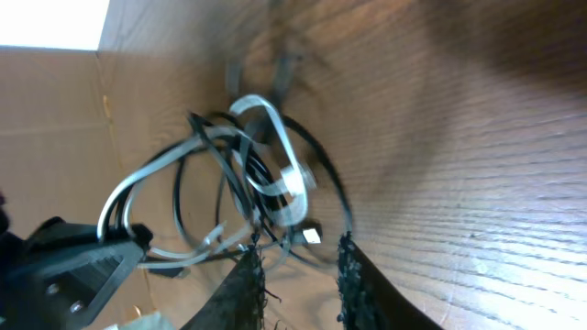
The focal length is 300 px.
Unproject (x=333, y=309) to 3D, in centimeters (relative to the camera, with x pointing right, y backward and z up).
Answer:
(1.0, -6.9, -3.4)

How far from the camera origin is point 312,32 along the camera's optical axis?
215 millimetres

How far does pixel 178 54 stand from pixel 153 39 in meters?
0.102

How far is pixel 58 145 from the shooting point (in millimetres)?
801

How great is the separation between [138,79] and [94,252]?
47.6 cm

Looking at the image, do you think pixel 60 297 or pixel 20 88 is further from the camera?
pixel 20 88

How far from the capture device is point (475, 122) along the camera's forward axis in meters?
0.145

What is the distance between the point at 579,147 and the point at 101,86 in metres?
1.043

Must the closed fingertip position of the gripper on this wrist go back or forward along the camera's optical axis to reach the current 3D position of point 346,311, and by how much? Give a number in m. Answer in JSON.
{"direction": "back", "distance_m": 0.034}

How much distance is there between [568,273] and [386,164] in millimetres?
97

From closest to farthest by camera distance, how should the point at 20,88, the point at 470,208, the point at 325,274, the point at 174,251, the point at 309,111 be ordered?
the point at 470,208 → the point at 309,111 → the point at 325,274 → the point at 174,251 → the point at 20,88

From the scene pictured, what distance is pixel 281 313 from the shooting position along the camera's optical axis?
1.067 ft

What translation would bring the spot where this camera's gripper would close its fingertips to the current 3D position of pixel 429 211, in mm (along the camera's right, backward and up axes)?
(81, -77, 7)

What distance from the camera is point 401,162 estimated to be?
0.180 m

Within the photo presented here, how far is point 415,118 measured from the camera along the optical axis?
168mm

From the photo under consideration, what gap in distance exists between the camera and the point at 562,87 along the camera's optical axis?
0.119 m

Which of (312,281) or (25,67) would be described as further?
(25,67)

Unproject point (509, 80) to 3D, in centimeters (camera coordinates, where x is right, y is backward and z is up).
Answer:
(9.7, -13.1, 3.7)

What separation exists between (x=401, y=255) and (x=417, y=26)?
137 mm

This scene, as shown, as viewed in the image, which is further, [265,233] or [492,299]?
[265,233]

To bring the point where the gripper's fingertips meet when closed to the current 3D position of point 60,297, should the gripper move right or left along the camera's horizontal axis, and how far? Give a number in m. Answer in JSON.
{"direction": "left", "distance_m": 0.157}

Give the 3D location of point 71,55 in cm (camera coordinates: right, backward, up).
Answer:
(-62.3, -83.8, 30.9)

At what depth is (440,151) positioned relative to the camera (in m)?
0.160

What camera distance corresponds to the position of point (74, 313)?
20.7 cm

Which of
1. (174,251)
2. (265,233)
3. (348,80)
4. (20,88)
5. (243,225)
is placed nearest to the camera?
(348,80)

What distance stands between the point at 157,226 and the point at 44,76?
537mm

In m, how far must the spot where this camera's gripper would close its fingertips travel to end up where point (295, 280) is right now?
0.212
